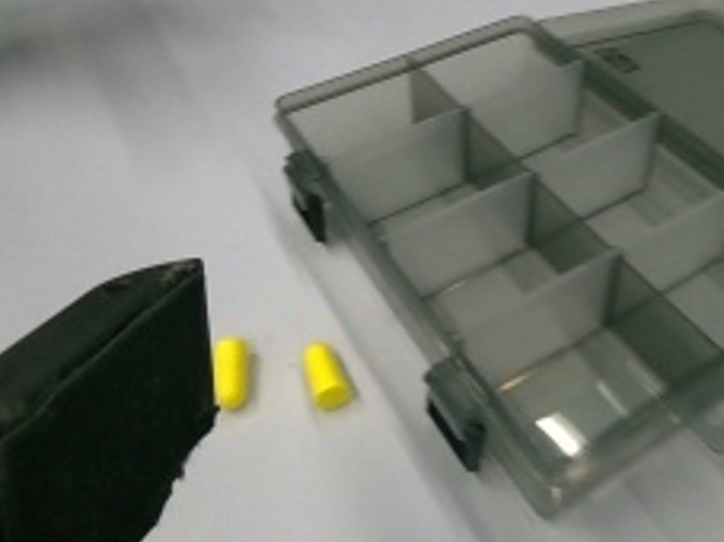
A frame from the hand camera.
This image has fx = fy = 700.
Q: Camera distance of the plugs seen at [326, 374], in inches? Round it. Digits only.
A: 10
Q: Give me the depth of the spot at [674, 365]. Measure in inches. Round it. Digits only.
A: 8
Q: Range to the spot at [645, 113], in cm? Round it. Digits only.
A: 27
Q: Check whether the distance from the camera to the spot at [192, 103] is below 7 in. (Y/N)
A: N.
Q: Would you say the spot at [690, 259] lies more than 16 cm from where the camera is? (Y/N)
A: Y.
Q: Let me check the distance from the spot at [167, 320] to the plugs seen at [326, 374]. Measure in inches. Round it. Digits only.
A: 6
